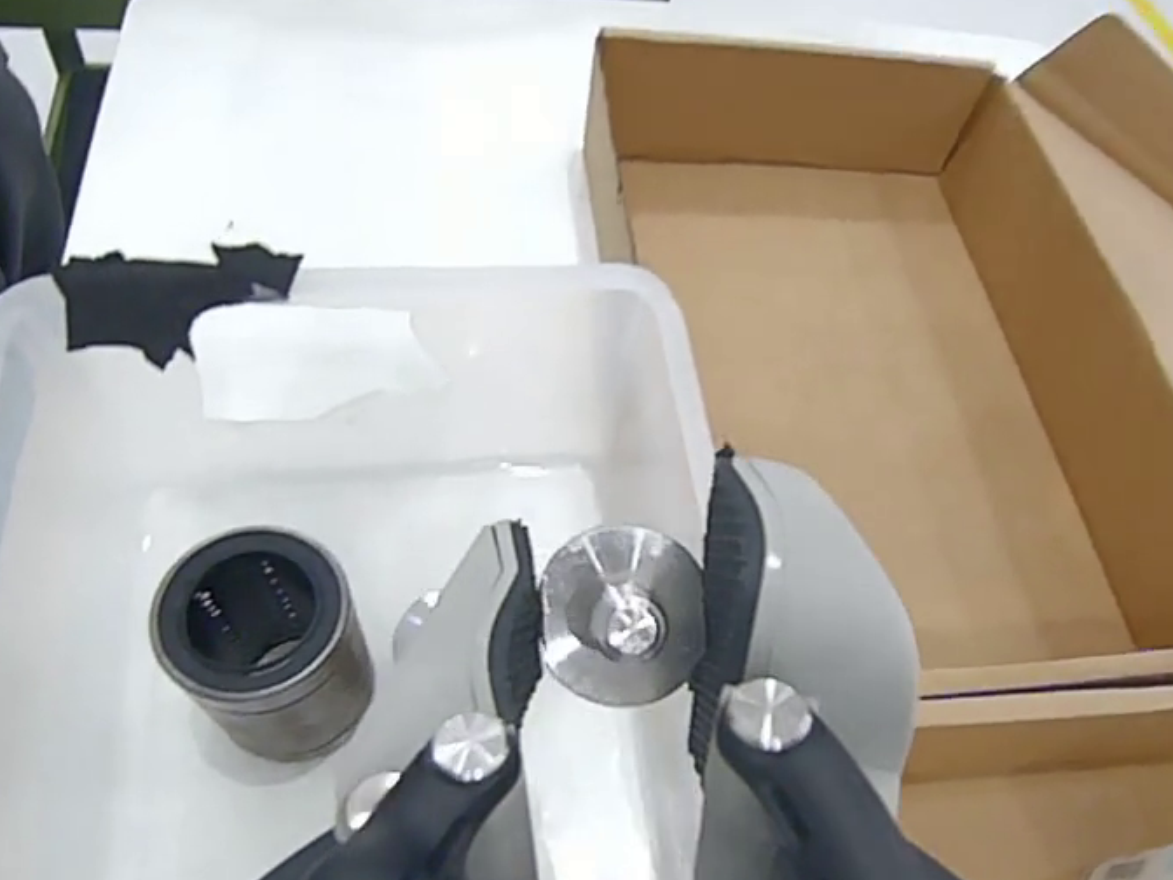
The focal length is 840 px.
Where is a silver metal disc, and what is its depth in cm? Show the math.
Location: (608, 634)
Endpoints: (621, 526), (621, 708)
Size in the image = 708 - 526 = 182 px
True size ≈ 2.7 cm
Depth = focal length × true size / size in the image = 840 × 2.7 / 182 = 12.5 cm
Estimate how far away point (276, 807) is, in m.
0.268
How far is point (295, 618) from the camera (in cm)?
26.7
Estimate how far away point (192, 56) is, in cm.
43.1
